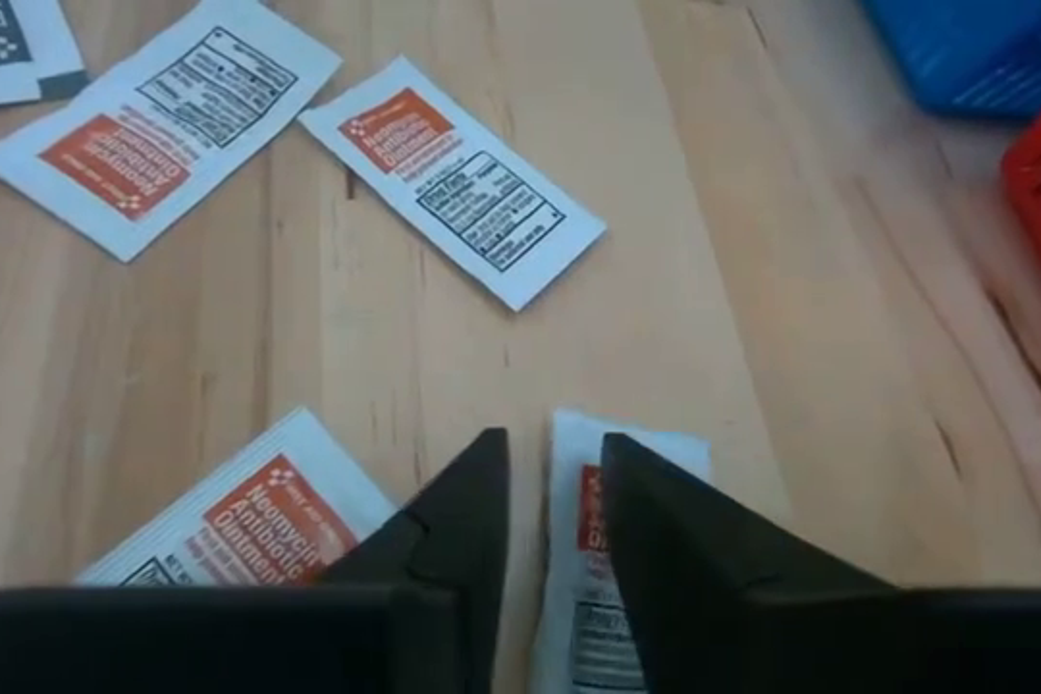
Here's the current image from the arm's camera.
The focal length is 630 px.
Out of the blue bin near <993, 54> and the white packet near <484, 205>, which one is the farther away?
The blue bin.
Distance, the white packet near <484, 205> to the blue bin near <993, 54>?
0.144 m.
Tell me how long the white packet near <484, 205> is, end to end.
0.062 m.
